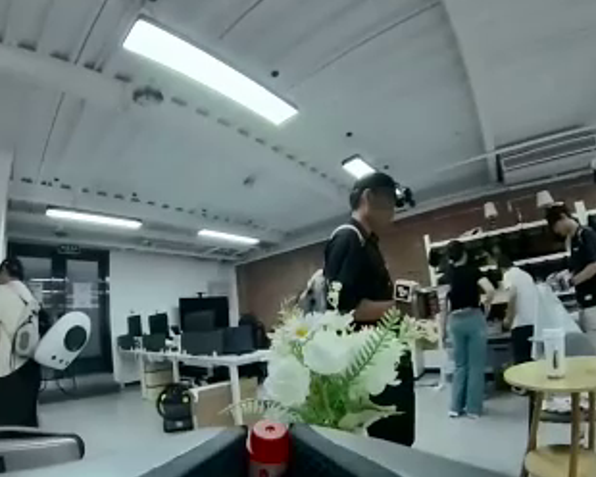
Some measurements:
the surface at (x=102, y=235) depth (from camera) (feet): 14
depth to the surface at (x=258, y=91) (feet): 6
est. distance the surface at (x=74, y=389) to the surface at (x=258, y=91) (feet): 17
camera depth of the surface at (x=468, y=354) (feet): 8
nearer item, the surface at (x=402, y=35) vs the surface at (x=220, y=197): surface at (x=402, y=35)
